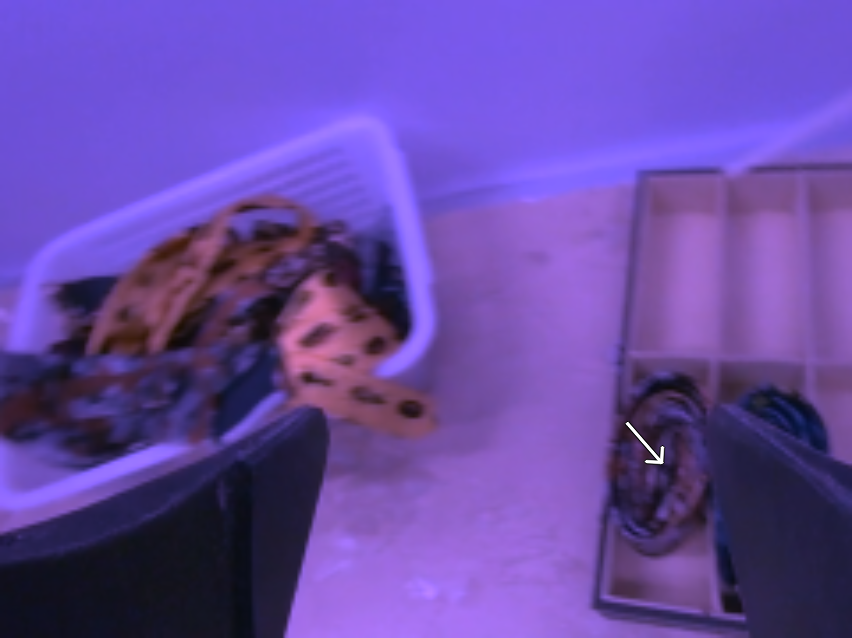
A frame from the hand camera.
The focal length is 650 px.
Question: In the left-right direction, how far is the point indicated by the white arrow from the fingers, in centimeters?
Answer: right 9

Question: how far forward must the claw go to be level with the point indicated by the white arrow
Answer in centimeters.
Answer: 12

